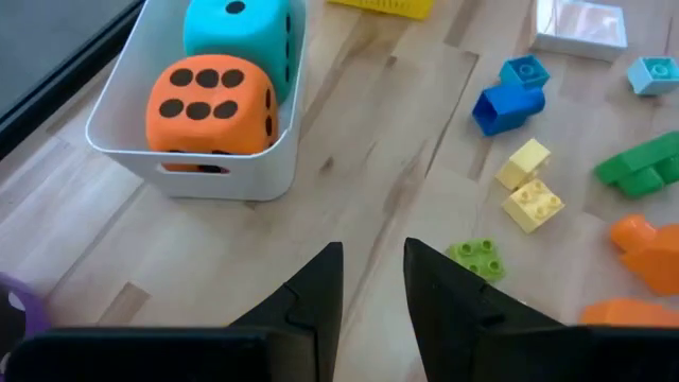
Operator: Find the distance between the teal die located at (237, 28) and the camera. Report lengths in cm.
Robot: 27.0 cm
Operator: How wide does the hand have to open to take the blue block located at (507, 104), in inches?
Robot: 1.6 in
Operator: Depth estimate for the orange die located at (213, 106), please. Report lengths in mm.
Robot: 238 mm
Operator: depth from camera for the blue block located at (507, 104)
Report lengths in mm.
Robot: 302 mm
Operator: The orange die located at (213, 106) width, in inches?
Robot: 3.7 in
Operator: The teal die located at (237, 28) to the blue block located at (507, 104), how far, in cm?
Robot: 23.7 cm
